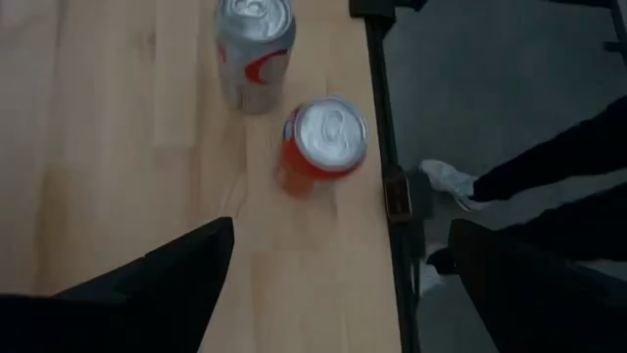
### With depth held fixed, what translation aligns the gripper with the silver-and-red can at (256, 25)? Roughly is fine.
left: 6 cm, up: 8 cm

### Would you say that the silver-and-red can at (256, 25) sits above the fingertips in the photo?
yes

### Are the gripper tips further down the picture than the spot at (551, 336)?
no

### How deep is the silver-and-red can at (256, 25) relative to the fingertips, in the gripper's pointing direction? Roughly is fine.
16 cm

